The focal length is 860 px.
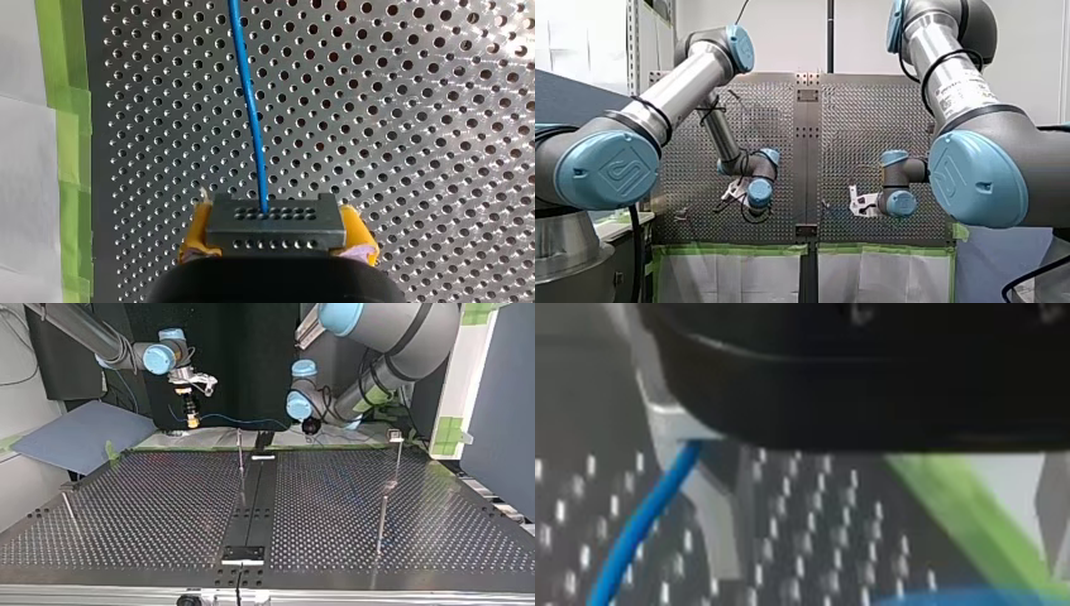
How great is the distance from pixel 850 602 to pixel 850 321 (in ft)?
0.826

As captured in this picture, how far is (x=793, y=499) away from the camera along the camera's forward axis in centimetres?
35.4

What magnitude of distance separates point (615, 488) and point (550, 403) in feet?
0.152

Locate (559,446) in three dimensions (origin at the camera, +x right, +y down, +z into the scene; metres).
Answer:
(-0.088, -0.003, 0.317)

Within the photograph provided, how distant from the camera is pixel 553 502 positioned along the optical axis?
295 millimetres

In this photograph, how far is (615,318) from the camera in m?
0.395

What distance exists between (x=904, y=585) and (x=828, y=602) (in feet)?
0.137

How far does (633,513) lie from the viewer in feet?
1.008

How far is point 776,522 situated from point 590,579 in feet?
0.281

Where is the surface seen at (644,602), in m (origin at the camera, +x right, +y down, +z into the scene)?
(-0.052, 0.048, 0.279)

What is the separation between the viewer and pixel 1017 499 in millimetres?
435

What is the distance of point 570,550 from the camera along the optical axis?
28.2 cm

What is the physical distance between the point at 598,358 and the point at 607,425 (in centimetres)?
4.4

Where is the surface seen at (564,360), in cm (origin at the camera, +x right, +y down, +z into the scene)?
(-9.6, -3.7, 35.6)

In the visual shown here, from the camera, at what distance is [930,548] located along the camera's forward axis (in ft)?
1.214

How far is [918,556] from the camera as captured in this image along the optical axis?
0.362m

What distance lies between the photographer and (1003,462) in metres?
0.457
